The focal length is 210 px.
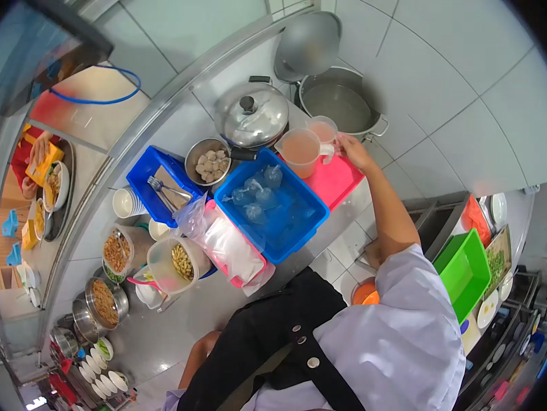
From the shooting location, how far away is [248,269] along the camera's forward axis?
24.77 inches

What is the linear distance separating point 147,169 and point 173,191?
11.8 centimetres

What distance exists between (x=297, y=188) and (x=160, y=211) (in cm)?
45.4

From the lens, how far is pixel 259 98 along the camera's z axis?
2.092ft

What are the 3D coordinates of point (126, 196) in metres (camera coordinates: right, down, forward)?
(-0.489, -0.034, 0.576)

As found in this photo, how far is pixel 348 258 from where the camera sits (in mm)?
1486

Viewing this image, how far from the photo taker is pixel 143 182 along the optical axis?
1.976ft

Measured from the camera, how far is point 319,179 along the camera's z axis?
0.73 metres

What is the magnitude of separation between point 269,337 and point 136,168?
23.26 inches

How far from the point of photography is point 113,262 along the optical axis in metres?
0.58

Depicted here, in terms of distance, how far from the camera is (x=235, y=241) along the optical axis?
25.08 inches

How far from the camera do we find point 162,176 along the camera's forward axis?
0.65 meters

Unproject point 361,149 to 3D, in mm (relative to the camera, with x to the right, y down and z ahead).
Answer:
(255, -163, 555)

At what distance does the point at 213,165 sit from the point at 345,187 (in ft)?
1.57

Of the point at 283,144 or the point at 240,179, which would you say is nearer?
the point at 283,144

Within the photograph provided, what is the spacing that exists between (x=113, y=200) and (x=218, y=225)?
0.37 metres

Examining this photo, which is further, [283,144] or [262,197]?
[262,197]

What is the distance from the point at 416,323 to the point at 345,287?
141.3 cm

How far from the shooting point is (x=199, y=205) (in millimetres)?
606

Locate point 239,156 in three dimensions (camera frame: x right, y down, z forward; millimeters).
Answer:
(-104, -151, 626)
